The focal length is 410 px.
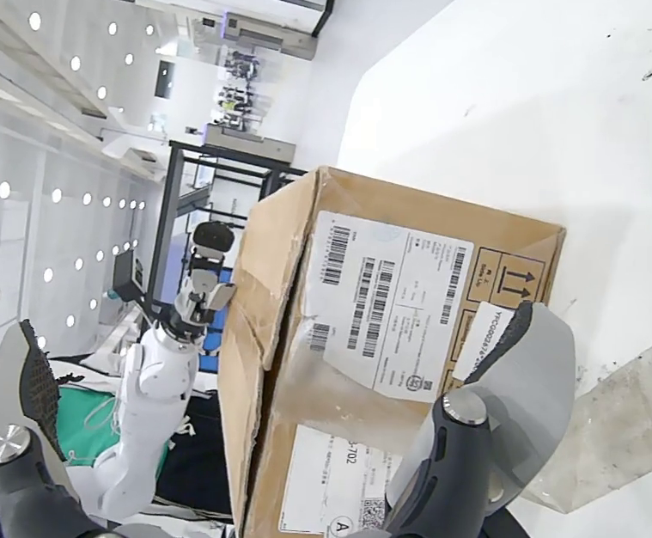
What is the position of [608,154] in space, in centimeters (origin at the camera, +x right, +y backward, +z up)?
(15.7, -25.2, 6.4)

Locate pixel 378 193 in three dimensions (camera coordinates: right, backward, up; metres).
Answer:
(0.024, -0.237, 0.040)

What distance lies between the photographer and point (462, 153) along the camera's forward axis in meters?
0.397

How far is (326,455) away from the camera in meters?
0.248

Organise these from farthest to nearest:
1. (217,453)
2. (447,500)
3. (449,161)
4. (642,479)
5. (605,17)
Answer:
(217,453) > (449,161) > (605,17) > (642,479) > (447,500)

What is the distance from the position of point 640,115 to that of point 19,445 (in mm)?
303

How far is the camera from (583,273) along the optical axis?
0.252 meters

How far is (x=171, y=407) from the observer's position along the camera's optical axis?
60.7 centimetres

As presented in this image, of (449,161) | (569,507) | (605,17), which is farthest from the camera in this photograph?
(449,161)

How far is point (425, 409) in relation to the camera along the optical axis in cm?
26.1

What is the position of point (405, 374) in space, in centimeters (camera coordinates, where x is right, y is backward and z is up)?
(4.3, -25.4, -6.6)

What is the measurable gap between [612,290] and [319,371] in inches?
6.46

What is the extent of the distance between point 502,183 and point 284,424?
0.245m

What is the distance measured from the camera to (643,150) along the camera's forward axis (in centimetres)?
23.1

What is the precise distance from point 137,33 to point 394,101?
6532 mm

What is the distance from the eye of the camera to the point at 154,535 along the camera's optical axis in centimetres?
5.8

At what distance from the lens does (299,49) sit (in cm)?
462.6

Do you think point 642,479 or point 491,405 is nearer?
point 491,405

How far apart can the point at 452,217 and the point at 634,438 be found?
0.463ft

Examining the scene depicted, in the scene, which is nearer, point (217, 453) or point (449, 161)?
point (449, 161)

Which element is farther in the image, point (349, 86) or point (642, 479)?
point (349, 86)

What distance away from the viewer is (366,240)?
0.238 meters

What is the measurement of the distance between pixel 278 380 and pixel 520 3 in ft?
1.161
